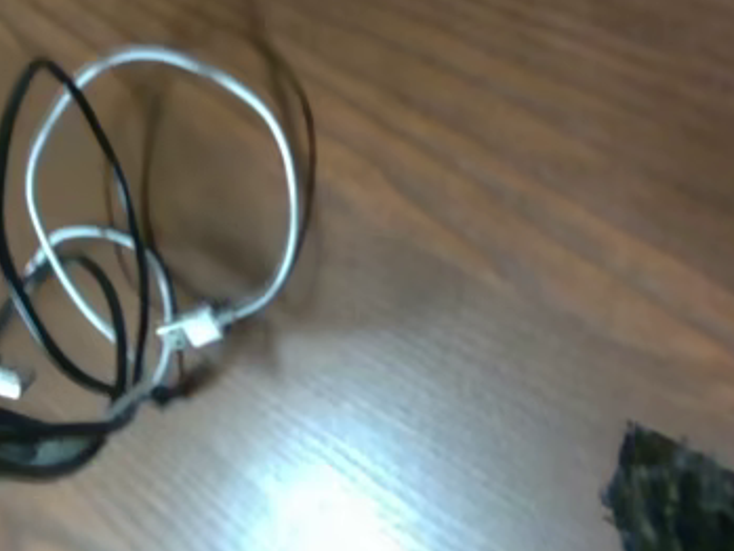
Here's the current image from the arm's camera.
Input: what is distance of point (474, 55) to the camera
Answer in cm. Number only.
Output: 25.0
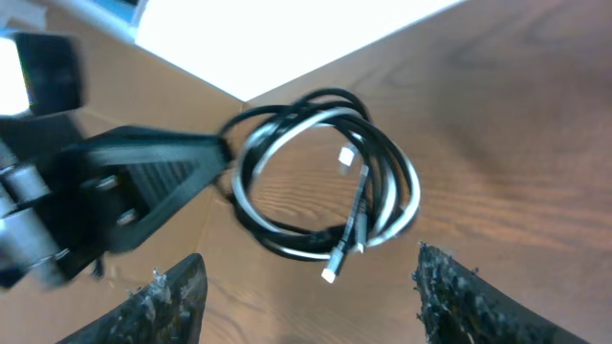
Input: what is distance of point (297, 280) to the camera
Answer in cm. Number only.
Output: 52.3
